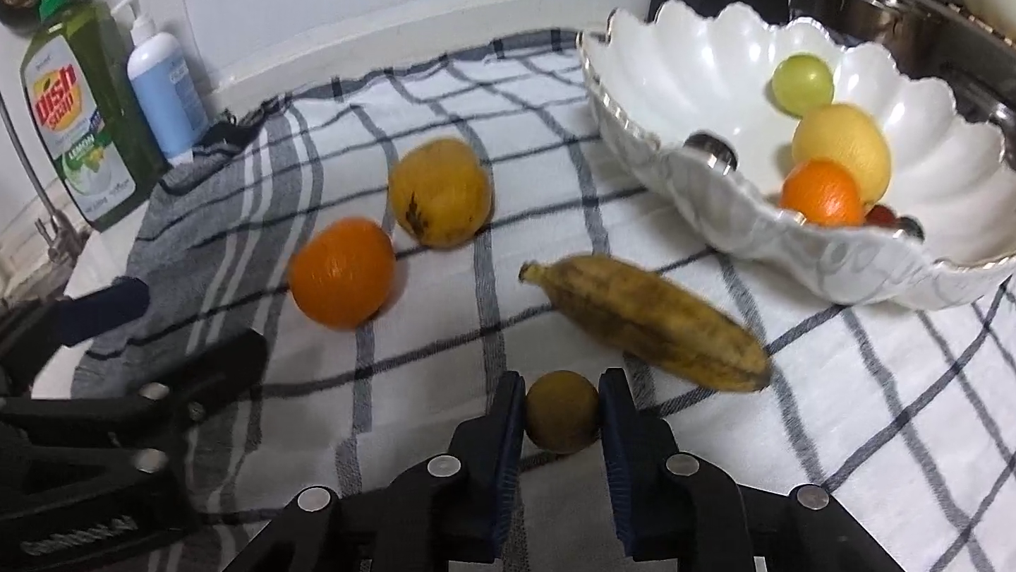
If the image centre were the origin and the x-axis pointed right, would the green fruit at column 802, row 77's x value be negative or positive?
positive
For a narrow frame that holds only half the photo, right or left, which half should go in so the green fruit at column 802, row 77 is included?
right
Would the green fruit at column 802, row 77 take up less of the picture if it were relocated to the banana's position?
no
